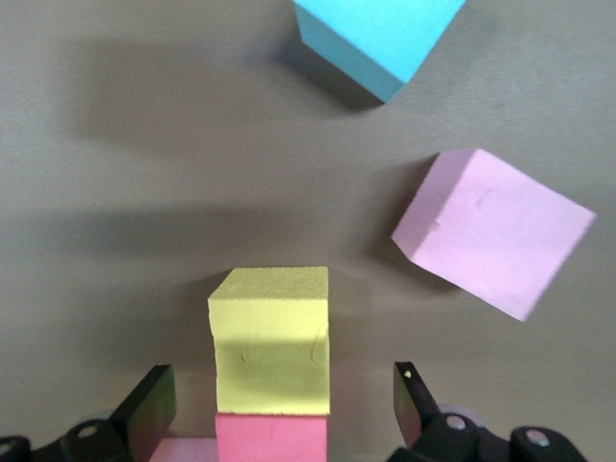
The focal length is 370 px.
**Question:** In a horizontally flipped copy of this photo, which side would the yellow block at <268, 312> be on compared with the pale pink block at <484, 226>, right or left?
A. left B. right
**Answer:** B.

**Question:** If I crop a thin strip at a time from the right side, which of the yellow block at <268, 312> or the pale pink block at <484, 226> stays in the picture longer?
A. the pale pink block B. the yellow block
**Answer:** B.

**Question:** Pushing a blind up over this picture from the bottom, which disappears first: the pale pink block at <484, 226> or the cyan block at <377, 40>?
A. the cyan block B. the pale pink block
**Answer:** B.

